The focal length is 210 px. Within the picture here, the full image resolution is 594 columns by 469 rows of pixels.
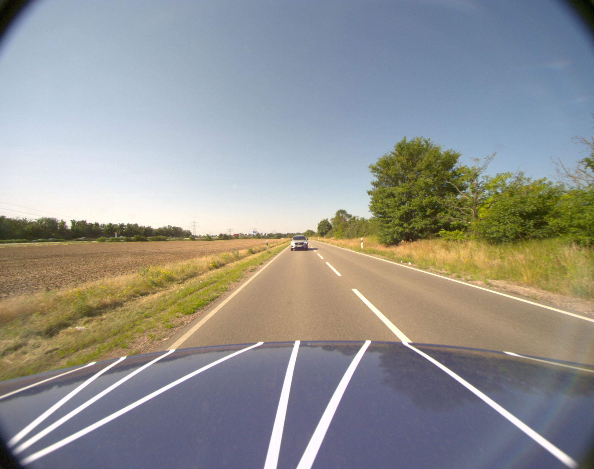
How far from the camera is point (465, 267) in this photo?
25.9ft

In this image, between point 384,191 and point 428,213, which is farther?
point 384,191

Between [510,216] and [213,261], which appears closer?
[510,216]

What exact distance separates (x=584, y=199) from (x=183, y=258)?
24.3 m

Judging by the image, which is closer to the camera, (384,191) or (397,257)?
(397,257)

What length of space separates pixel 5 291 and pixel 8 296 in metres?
1.36

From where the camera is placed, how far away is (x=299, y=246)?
76.2 feet

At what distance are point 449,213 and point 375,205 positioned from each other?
5.62 m

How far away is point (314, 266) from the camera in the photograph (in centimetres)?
1103

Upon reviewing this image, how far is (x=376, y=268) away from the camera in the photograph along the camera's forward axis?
9.99m

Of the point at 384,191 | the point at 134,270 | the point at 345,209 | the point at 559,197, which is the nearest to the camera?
the point at 559,197

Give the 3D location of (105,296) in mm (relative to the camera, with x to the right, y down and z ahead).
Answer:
(-5272, 1632, 5696)

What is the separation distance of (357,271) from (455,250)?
234 inches

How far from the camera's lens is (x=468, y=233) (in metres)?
12.7

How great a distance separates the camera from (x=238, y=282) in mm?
7838

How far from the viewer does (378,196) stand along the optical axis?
1773cm

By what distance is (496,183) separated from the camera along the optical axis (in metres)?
11.5

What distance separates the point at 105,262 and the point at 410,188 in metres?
25.3

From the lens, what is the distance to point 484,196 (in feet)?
38.8

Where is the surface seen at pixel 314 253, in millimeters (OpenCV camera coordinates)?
(1505, 1515, 18842)

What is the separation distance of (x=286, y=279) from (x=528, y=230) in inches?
414

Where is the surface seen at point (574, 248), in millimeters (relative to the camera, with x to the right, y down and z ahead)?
(9409, 391, 7110)

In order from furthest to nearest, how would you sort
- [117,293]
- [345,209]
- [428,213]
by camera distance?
[345,209], [428,213], [117,293]
